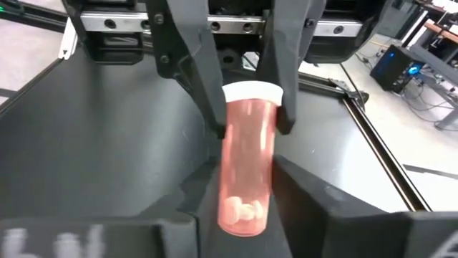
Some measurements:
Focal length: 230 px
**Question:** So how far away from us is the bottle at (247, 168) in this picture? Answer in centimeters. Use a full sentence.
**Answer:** From the lens, the bottle at (247, 168) is about 9.9 centimeters away.

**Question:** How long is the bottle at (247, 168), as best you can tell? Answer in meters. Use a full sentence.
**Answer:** From one end to the other, the bottle at (247, 168) is roughly 0.067 meters.

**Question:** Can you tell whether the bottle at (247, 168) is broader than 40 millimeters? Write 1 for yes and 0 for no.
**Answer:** 0

